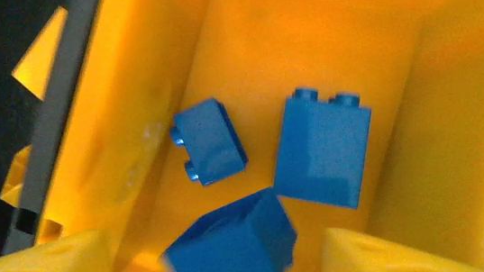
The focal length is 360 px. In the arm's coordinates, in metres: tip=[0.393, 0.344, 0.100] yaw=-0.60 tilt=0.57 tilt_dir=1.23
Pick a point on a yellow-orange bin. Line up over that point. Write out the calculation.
Yellow-orange bin: at (240, 1)
Spot straight below the gripper: (215, 245)
Error right in the picture ≈ 0.002 m
Error up in the picture ≈ 0.097 m
Picture right, in the arm's axes = (cos(yaw), sin(yaw)) = (cos(-0.60), sin(-0.60)) = (0.825, -0.565)
Picture up, in the arm's axes = (-sin(yaw), cos(yaw)) = (0.565, 0.825)
Move = error right × picture right + error up × picture up = 0.002 × (0.825, -0.565) + 0.097 × (0.565, 0.825) = (0.056, 0.079) m
New position = tip + move = (0.393, 0.344) + (0.056, 0.079) = (0.449, 0.423) m
Length of the move = √(0.056² + 0.079²) = 0.097 m
Lined up already (within 0.02 m)? 0.097 ≥ 0.02, so no
